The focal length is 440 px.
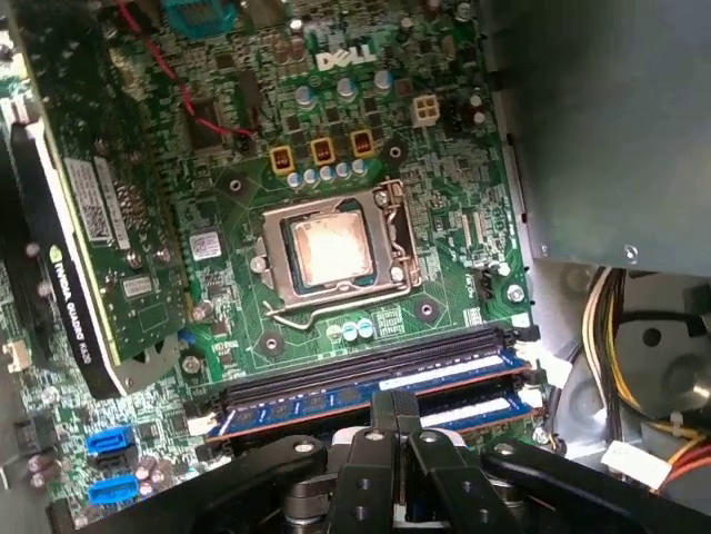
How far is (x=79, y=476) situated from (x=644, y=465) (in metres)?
0.260

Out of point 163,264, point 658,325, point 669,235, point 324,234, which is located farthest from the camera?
point 658,325

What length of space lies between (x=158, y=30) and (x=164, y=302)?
0.122 m

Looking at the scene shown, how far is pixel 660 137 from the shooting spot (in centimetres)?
12.1

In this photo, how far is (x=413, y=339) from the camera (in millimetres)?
210

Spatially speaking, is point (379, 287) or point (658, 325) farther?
point (658, 325)

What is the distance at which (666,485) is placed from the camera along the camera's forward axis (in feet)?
0.692

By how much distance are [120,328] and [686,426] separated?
240mm

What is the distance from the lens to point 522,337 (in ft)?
0.640

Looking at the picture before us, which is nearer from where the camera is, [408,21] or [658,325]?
[408,21]

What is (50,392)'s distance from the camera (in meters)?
0.202

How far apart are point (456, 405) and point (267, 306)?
0.095m

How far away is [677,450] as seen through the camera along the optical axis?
7.62 inches

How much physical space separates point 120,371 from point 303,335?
0.281ft

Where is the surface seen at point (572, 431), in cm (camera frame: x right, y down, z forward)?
(11.4, 8.3, 22.8)

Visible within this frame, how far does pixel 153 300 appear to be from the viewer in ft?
0.539

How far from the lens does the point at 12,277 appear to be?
0.194 meters

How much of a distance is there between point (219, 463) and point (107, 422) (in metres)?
0.061

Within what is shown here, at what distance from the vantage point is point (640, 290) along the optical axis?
0.223m

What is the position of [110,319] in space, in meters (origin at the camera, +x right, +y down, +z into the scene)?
(-0.076, 0.015, 0.135)

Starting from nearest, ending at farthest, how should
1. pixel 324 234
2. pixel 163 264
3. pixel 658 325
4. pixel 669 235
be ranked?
1. pixel 669 235
2. pixel 163 264
3. pixel 324 234
4. pixel 658 325

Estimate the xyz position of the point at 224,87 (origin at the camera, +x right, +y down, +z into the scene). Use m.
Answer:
(-0.060, -0.084, 0.198)

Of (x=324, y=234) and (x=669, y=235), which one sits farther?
(x=324, y=234)
